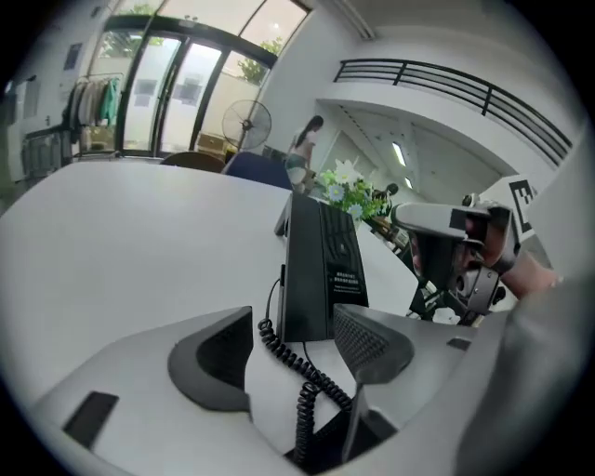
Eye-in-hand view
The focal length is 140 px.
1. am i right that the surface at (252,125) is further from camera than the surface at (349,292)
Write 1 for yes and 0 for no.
1
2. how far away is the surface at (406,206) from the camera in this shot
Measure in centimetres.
around 12 centimetres
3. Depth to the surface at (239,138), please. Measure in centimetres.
around 205 centimetres
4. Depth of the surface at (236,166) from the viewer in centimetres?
around 54 centimetres
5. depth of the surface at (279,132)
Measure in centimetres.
around 273 centimetres
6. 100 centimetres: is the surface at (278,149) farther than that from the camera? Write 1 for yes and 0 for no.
1
